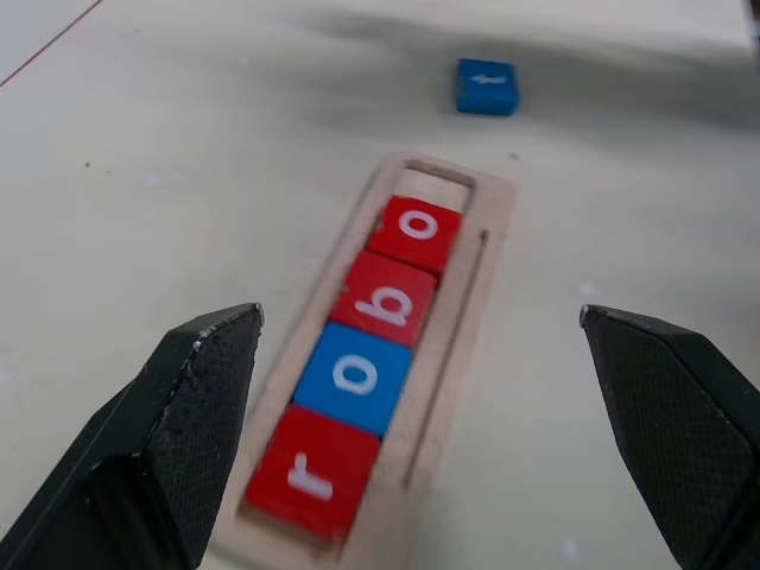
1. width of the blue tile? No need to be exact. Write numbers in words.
three centimetres
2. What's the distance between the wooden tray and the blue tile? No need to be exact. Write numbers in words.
thirteen centimetres
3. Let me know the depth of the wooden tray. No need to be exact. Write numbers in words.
seventeen centimetres
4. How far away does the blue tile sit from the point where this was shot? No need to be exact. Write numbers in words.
twenty-three centimetres
